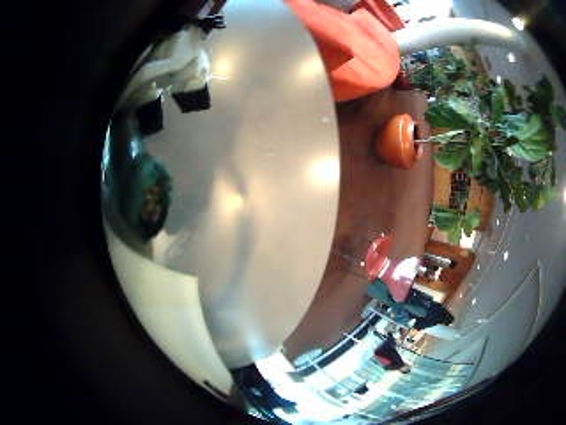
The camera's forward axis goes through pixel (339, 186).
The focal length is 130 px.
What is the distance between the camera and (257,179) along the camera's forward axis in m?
0.136

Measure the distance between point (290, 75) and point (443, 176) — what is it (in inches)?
239.32

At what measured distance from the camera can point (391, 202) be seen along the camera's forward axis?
2.108 metres

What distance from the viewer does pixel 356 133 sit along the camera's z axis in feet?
4.445

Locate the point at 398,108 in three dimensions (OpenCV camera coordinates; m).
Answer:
(1.092, -1.447, 2.106)

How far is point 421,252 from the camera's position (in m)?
4.944

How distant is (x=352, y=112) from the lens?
129.5cm

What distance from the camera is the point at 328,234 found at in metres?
0.219

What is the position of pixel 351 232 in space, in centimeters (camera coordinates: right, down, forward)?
(12.7, 51.2, 144.0)

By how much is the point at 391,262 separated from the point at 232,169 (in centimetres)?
158.8

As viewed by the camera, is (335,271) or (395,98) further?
(395,98)

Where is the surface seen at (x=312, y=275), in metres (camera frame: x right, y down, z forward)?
(-0.048, 0.153, 0.202)

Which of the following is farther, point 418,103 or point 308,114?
point 418,103

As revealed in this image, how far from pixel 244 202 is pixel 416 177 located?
3526 mm

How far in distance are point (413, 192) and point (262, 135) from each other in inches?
130.84

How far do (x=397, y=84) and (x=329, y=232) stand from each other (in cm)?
275.6

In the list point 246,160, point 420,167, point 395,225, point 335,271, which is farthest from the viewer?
point 420,167

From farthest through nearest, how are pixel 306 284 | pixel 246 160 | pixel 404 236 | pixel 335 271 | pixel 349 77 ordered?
pixel 404 236
pixel 335 271
pixel 349 77
pixel 306 284
pixel 246 160

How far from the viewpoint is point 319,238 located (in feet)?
0.676

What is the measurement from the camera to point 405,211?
2.686 m

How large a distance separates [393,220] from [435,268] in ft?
17.749

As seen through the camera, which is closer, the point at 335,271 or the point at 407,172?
the point at 335,271

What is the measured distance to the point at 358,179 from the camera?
1.437 m
